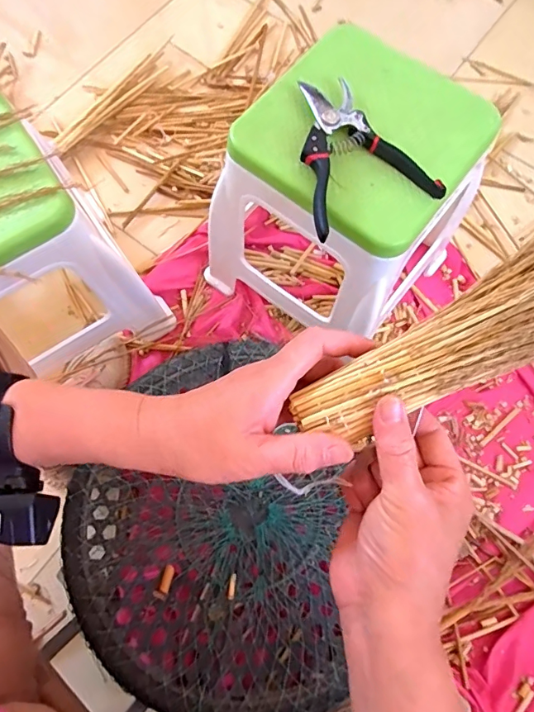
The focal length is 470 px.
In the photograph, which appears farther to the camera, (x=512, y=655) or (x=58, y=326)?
(x=58, y=326)

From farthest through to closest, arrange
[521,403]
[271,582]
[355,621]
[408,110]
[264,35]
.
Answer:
1. [264,35]
2. [521,403]
3. [408,110]
4. [271,582]
5. [355,621]

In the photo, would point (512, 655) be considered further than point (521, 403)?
No

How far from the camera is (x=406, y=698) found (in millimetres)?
223

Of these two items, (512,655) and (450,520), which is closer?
(450,520)

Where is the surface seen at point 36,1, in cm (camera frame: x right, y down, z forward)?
(-64.6, -99.7, 131.5)

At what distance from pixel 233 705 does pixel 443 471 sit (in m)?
0.325

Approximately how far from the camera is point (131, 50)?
3.159 feet

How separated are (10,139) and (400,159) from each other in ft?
1.395

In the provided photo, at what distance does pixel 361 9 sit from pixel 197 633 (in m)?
1.204

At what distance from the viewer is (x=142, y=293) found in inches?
26.31

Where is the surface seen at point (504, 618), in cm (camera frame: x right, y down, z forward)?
(33.5, 36.9, 65.9)

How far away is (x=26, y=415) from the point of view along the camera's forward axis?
26.2 centimetres

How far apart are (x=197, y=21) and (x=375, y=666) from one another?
118.7 cm

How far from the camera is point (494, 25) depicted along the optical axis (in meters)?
1.001

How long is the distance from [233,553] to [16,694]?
0.214m

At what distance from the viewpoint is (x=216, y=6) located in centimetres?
101.2

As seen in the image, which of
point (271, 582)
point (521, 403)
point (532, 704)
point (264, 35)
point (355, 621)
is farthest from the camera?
point (264, 35)

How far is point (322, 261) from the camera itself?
0.833 metres

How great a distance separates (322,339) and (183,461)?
0.339ft

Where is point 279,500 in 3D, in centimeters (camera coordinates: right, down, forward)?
(1.4, 15.3, 49.7)

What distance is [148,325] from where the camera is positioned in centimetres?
75.1

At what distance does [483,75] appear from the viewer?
3.164 ft
